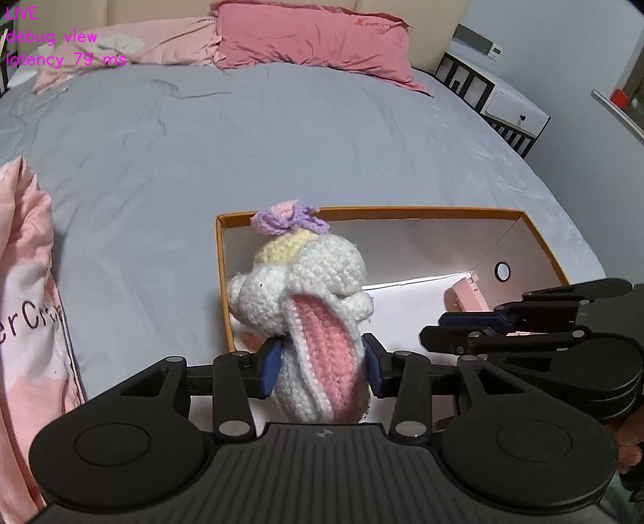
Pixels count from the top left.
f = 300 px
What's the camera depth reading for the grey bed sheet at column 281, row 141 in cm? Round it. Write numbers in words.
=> Forty-five centimetres.
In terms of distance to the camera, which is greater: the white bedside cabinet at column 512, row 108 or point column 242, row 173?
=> The white bedside cabinet at column 512, row 108.
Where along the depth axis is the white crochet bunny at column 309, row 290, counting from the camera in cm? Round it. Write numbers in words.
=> Twelve centimetres.
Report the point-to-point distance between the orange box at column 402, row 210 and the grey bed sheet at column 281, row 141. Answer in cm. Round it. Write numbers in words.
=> Thirty-one centimetres.
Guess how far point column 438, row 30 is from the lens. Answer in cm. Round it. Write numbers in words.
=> Ninety-three centimetres.
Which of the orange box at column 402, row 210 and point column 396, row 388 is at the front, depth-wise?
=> Point column 396, row 388.
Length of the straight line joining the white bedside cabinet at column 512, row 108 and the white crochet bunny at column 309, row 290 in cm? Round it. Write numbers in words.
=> One hundred thirty-six centimetres.
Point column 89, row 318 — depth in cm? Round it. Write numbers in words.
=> Twenty-two centimetres.
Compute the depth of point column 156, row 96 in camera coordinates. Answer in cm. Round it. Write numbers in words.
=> Forty-eight centimetres.
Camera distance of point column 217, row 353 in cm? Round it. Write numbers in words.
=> Twenty-four centimetres.
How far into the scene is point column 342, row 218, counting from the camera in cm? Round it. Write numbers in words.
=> Twenty-one centimetres.
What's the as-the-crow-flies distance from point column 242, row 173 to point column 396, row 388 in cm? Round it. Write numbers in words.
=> Thirty-six centimetres.
